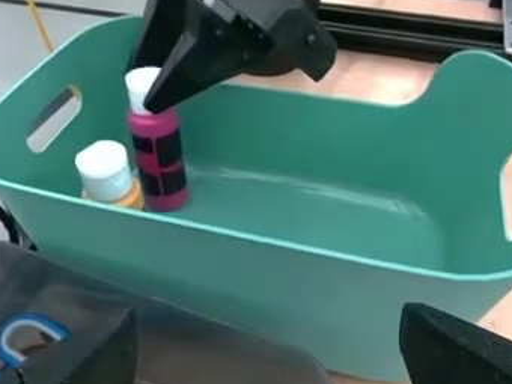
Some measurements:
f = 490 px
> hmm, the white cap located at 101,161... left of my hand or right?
left
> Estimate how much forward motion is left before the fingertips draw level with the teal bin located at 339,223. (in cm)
24.1
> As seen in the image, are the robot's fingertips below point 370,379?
no
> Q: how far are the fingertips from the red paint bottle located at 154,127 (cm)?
23.2
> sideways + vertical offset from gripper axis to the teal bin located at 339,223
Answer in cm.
right 7.5, down 5.8
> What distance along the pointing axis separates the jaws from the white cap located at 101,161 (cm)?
15.8
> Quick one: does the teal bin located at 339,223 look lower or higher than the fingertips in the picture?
higher
